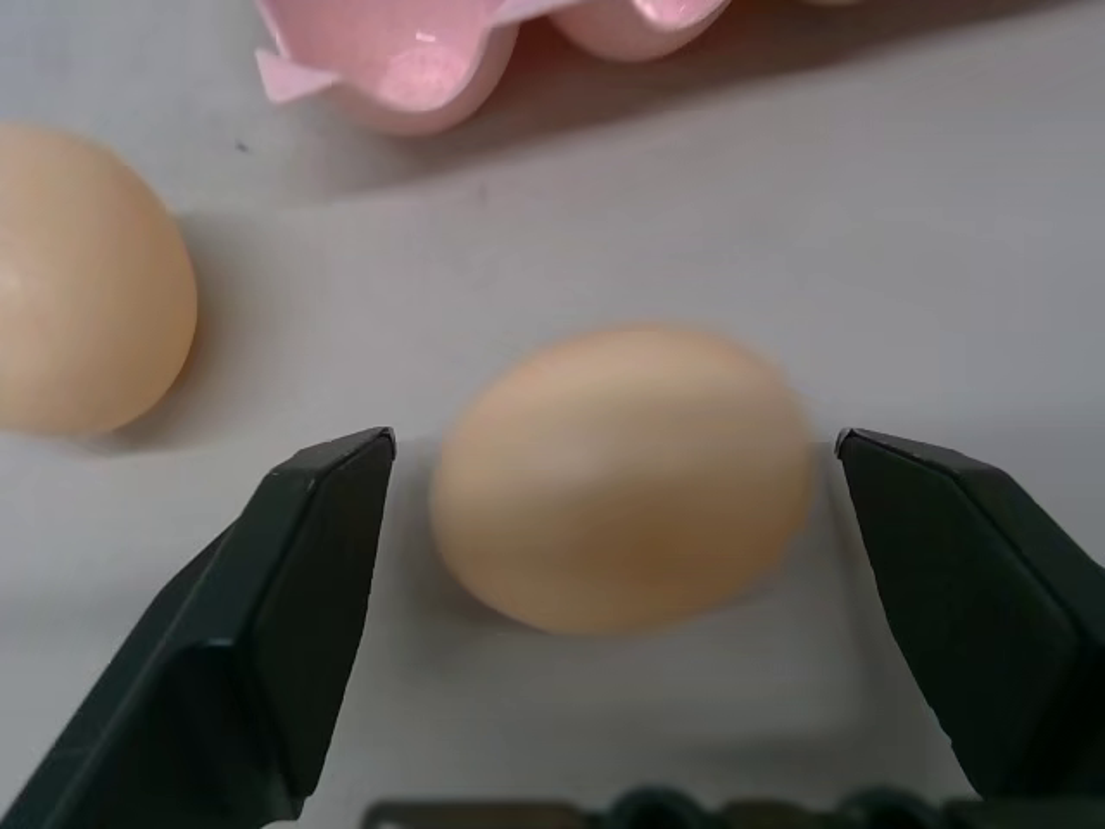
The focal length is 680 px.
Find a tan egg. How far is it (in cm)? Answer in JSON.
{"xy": [624, 482], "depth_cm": 7.6}
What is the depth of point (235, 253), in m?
0.12
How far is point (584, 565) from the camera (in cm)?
7.7
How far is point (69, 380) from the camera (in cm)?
9.1
